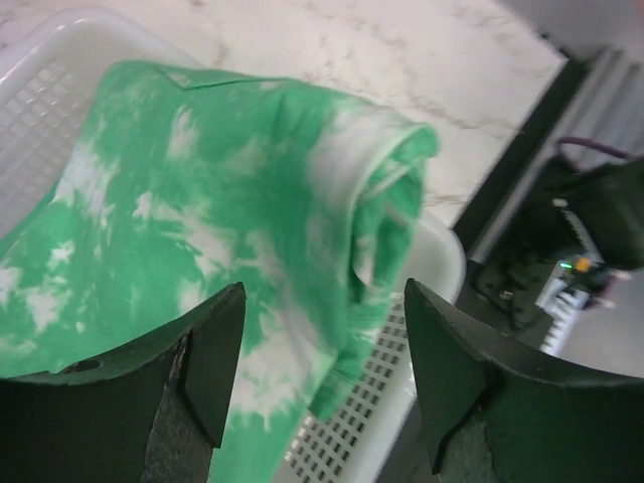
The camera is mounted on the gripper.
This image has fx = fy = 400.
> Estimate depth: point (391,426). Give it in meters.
About 0.261 m.
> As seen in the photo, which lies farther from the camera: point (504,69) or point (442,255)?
Point (504,69).
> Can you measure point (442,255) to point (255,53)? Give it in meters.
About 0.291 m.
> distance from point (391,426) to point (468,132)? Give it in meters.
About 0.333 m.
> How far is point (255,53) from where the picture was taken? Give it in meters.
About 0.415 m.
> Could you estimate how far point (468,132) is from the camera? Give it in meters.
About 0.448 m.
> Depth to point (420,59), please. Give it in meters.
About 0.456 m.
